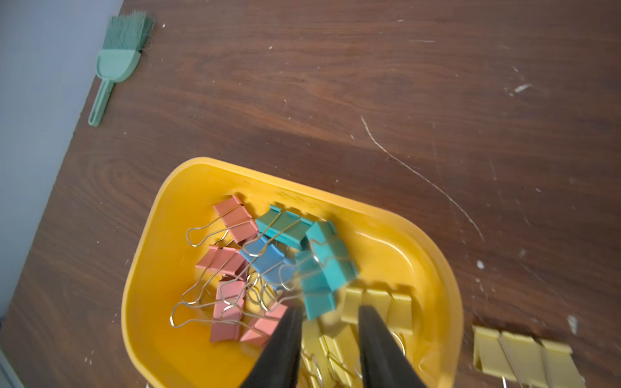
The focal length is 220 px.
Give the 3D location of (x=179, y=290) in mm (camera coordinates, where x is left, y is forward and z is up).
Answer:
(143, 223, -91)

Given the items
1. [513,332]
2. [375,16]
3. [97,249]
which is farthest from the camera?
[97,249]

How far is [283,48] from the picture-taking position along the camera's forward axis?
0.885ft

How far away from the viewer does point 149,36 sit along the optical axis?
1.257 feet

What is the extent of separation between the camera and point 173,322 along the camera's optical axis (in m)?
0.196

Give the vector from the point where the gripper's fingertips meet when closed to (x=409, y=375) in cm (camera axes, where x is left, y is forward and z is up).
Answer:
(-2.4, -3.6, 0.5)

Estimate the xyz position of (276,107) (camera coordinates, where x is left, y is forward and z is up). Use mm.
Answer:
(50, 256, 97)

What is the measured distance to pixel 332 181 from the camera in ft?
0.706

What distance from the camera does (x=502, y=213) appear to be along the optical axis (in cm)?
16.5

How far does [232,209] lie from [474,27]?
28.3cm

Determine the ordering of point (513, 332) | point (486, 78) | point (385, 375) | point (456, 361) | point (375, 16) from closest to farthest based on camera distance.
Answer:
point (385, 375) < point (456, 361) < point (513, 332) < point (486, 78) < point (375, 16)

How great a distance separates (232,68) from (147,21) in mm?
247

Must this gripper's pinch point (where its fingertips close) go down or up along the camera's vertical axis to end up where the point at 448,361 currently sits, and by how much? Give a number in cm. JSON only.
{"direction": "down", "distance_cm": 2.4}

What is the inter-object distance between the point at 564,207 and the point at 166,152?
0.424m

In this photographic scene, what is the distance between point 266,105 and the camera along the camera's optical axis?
0.262 meters

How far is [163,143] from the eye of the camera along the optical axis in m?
0.313

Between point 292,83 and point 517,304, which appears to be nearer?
point 517,304

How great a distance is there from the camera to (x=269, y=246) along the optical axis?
21.0 cm

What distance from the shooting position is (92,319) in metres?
0.298

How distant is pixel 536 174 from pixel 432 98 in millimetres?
97

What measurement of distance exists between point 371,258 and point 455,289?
8.1 centimetres

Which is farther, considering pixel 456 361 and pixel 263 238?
pixel 263 238

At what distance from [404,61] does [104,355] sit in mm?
480

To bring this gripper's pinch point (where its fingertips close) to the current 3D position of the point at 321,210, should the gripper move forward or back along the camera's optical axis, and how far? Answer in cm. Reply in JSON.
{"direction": "forward", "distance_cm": 10.1}

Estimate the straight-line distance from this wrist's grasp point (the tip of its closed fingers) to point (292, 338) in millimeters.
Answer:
26

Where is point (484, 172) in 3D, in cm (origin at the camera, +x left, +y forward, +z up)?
(-13.2, 17.4, 1.7)

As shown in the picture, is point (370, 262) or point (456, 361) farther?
point (370, 262)
